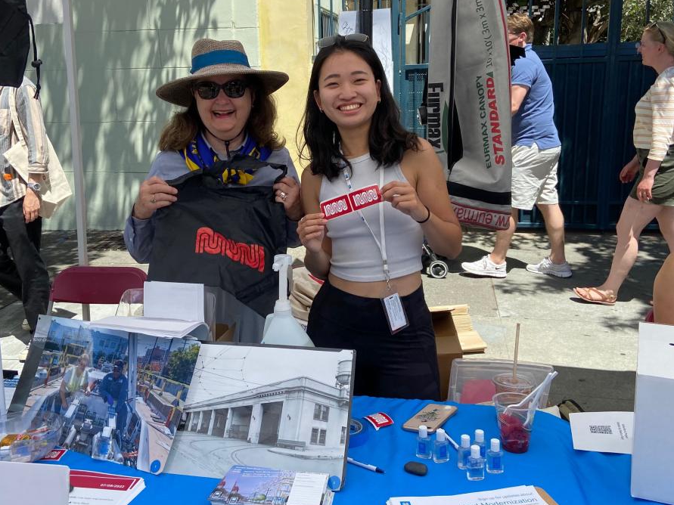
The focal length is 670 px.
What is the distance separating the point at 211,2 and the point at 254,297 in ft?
17.6

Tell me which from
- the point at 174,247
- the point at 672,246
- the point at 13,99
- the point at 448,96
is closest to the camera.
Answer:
the point at 174,247

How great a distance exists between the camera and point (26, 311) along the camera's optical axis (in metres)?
4.42

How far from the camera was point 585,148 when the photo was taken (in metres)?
6.95

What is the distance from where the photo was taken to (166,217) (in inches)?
89.5

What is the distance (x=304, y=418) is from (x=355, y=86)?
1068mm

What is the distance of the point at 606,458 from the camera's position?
173cm

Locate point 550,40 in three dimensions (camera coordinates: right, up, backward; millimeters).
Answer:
(3332, 3321, -10519)

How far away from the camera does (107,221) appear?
7.59 m

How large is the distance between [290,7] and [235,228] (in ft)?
17.9

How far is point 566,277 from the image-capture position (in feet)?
18.9

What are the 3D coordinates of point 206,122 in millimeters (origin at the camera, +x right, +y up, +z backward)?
(-465, 467, -2364)

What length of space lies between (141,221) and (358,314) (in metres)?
0.84

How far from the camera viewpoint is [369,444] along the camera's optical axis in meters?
1.78

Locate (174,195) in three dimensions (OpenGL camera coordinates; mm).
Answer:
(-542, 190, -2206)

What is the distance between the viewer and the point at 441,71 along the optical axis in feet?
8.91

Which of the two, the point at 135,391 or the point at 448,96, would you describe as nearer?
the point at 135,391

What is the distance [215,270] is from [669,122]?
3.66 metres

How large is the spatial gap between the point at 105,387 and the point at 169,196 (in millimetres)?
711

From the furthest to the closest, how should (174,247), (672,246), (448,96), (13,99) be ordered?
(672,246) > (13,99) > (448,96) > (174,247)

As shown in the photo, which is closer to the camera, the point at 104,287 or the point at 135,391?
the point at 135,391

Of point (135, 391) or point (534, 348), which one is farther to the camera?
point (534, 348)

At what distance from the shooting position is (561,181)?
23.2ft
